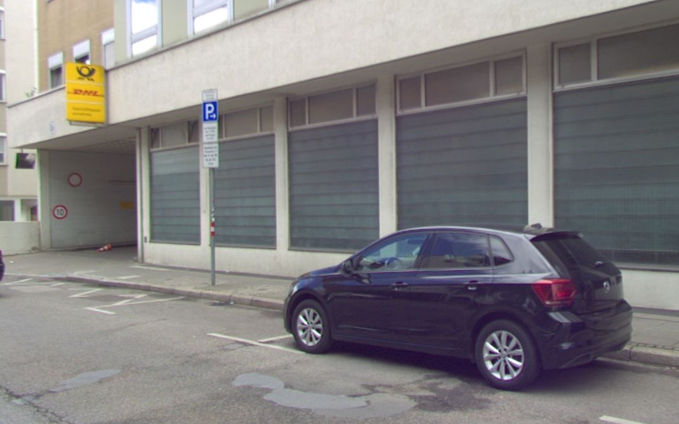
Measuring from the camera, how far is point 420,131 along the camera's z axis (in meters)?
11.6

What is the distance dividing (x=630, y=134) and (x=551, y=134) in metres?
1.24

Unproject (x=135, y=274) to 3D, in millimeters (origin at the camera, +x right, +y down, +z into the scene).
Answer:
(-5360, 1619, 17429)

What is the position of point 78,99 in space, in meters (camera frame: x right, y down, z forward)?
(-7.36, -3.12, 18.83)

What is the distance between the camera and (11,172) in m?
30.3

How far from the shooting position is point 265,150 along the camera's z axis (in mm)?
15103

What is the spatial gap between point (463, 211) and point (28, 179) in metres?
25.7

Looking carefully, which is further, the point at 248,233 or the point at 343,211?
the point at 248,233

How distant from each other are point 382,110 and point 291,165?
3143 mm

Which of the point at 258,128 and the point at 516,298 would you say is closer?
the point at 516,298

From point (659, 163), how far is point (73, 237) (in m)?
24.3

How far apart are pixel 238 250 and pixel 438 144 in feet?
22.2

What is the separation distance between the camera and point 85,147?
24729 mm

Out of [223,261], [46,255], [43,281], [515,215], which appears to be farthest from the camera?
[46,255]

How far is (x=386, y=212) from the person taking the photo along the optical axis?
12.2m

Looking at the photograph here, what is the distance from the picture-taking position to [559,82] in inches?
373

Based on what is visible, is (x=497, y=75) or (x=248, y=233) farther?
(x=248, y=233)

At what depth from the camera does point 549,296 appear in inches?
199

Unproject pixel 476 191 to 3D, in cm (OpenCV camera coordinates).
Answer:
(240, -34, 1073)

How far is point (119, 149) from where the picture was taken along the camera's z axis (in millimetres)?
25660

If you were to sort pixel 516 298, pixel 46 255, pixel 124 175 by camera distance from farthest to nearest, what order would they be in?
pixel 124 175 → pixel 46 255 → pixel 516 298

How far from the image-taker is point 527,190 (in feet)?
32.8

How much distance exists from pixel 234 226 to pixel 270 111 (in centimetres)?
301
